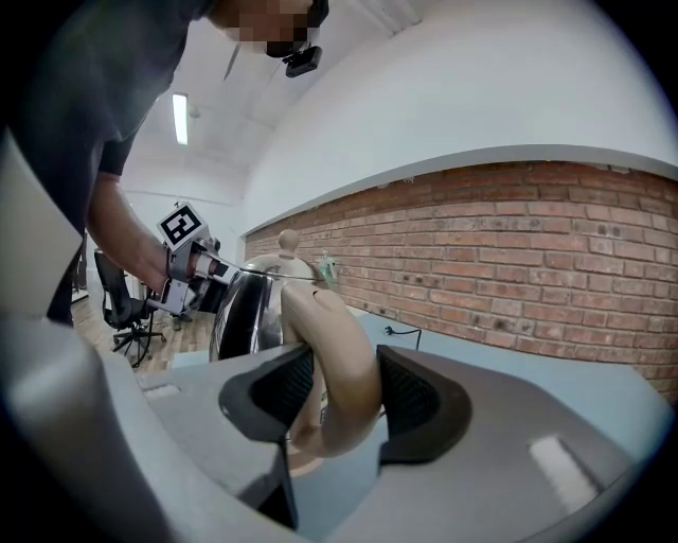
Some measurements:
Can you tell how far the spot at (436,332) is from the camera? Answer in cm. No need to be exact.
The spot at (436,332) sits about 56 cm away.
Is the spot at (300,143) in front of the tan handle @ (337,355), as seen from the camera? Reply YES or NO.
NO
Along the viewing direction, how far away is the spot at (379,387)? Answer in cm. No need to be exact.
Looks like 9 cm.
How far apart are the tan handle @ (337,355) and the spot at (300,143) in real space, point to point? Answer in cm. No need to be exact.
It's about 161 cm.
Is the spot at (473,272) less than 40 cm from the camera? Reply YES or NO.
NO
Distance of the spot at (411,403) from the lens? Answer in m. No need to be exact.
Roughly 0.07 m.
